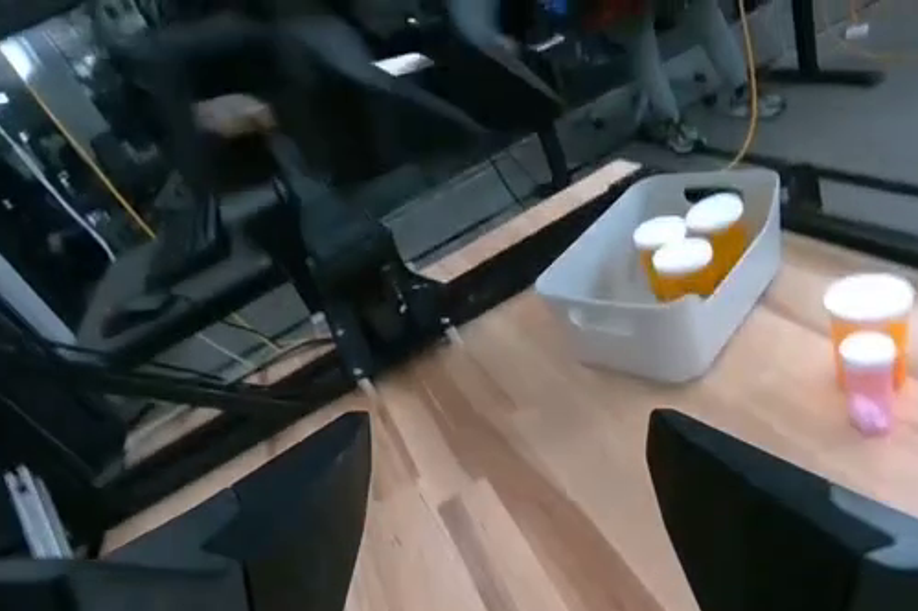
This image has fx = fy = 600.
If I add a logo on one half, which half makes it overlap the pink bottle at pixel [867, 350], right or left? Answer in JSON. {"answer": "right"}
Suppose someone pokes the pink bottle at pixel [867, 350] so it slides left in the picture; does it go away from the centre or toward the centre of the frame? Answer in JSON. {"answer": "toward the centre"}
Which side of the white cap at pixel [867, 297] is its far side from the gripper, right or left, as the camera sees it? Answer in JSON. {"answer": "right"}
